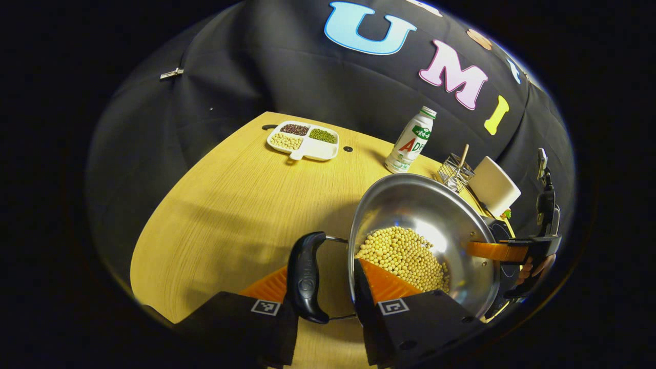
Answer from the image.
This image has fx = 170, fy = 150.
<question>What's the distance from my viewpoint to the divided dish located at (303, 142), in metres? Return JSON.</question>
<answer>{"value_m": 0.343}</answer>
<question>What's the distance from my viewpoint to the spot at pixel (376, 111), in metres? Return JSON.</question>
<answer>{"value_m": 0.548}</answer>
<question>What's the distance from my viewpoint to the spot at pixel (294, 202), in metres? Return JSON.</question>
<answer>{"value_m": 0.237}</answer>
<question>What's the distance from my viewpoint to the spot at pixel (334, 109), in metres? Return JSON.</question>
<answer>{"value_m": 0.536}</answer>
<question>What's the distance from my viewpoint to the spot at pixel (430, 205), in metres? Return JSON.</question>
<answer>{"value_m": 0.244}</answer>
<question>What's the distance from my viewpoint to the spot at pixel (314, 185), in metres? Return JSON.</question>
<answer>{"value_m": 0.279}</answer>
